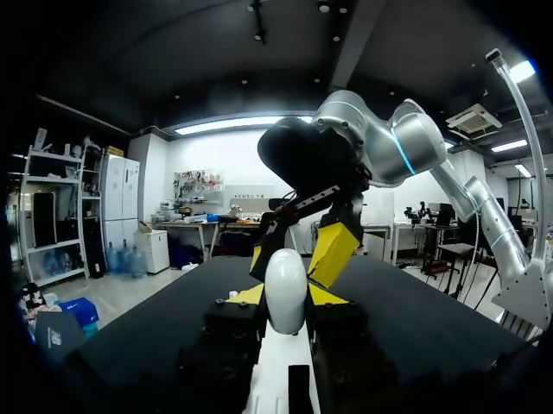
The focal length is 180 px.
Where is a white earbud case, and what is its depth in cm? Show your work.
Position in the image: (285, 289)
Edges: (264, 291), (306, 291)
Size in the image = 306 − 264 = 42 px
Actual size ≈ 2.3 cm
Depth = focal length × actual size ÷ size in the image = 180 × 2.3 ÷ 42 = 9.9 cm
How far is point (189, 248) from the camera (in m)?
2.589
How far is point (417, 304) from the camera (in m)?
0.289
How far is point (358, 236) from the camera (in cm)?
11.8
